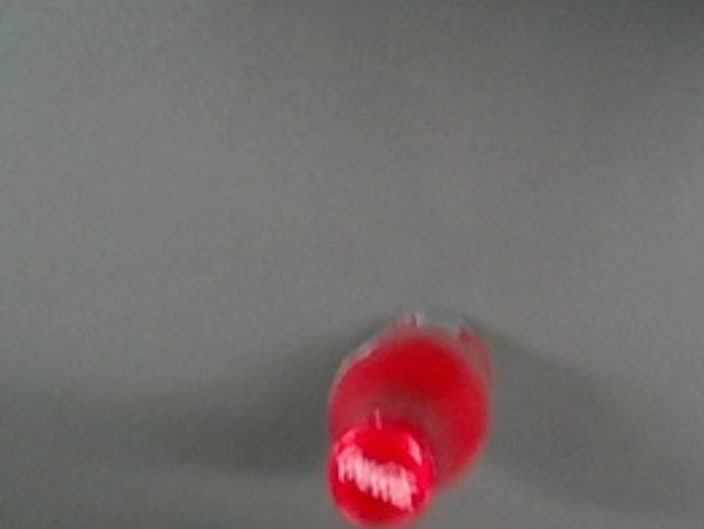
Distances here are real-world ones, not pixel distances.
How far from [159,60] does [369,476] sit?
0.740 feet

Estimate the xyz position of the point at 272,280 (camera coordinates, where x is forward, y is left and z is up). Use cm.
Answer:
(44.3, 3.2, -0.7)

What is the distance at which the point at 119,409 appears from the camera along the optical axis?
454 mm

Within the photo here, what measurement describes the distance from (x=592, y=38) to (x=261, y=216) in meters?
0.154

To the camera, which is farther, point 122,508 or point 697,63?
point 122,508

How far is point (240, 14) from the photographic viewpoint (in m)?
0.438

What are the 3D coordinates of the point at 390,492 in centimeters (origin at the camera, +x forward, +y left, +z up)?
(28.9, -1.1, -6.5)

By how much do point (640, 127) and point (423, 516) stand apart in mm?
189

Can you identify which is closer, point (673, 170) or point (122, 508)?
point (673, 170)

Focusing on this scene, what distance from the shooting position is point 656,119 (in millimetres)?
421

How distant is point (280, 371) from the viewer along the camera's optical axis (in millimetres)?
445

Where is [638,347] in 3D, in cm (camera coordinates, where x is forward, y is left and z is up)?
(42.7, -12.1, -3.5)

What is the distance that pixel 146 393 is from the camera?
45.2cm

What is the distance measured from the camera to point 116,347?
0.453 meters

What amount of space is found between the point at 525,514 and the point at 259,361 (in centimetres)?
13.2

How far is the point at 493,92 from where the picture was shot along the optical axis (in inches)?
16.85

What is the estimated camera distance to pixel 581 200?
0.426m

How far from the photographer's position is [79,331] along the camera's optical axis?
0.454 m

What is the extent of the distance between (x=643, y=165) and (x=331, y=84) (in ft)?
0.434

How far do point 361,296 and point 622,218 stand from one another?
0.372 ft
